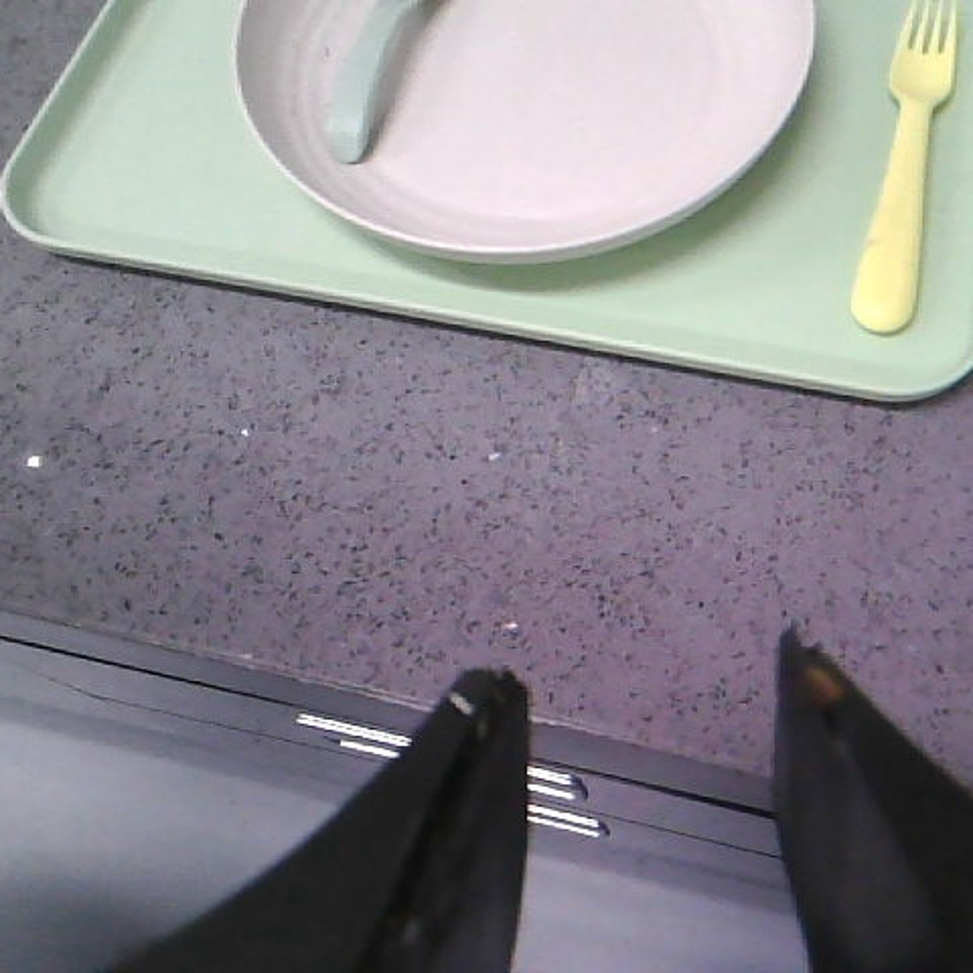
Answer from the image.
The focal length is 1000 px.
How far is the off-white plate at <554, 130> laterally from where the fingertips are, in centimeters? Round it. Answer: I'd say 3 centimeters to the left.
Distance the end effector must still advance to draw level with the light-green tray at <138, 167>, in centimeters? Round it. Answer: 32 centimeters along the approach axis.
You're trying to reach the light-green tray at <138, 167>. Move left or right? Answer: Left.
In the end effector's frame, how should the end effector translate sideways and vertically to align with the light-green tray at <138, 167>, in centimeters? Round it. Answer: You'd move 20 centimeters to the left and 4 centimeters up.
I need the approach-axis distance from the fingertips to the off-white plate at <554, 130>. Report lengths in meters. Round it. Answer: 0.32 meters more.
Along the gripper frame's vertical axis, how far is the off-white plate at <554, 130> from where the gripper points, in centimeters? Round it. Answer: The gripper's vertical error to the off-white plate at <554, 130>, expressed in its own frame, is 5 centimeters up.
